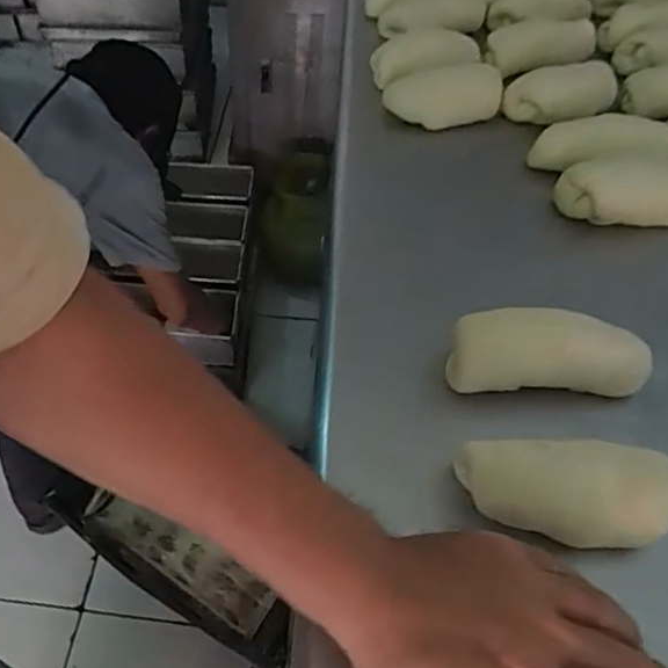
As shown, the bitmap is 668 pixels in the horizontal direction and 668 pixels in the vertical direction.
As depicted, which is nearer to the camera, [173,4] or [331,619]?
[331,619]

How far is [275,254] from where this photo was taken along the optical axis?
179.3 centimetres

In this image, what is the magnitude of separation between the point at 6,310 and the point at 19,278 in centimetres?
1.3

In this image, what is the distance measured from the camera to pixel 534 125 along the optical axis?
69.5cm

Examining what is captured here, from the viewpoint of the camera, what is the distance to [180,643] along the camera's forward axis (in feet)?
3.927

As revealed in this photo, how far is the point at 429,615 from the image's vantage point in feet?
0.943

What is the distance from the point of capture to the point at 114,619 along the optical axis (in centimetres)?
121.3

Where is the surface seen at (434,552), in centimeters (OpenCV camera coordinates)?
(4.8, 10.6, 31.8)

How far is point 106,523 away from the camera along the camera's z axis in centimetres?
124.9

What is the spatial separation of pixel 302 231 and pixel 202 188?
0.298 m

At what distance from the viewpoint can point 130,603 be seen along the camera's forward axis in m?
1.232

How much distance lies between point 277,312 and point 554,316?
4.657 ft

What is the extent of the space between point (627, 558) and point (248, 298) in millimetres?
1553

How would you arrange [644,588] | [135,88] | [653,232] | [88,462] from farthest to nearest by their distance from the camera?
[135,88] → [653,232] → [644,588] → [88,462]

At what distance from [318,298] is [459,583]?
1504 millimetres

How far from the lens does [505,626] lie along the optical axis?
291 mm

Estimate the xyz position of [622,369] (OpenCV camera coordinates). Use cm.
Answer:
(18.5, 2.5, 45.3)

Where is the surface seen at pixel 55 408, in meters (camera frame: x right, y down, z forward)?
(-0.119, 0.032, 0.270)

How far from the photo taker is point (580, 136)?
0.627 m

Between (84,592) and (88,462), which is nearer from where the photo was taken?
(88,462)

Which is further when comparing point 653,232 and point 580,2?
point 580,2

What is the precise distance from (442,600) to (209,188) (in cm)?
160.9

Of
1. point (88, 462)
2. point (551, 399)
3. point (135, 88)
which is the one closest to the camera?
point (88, 462)
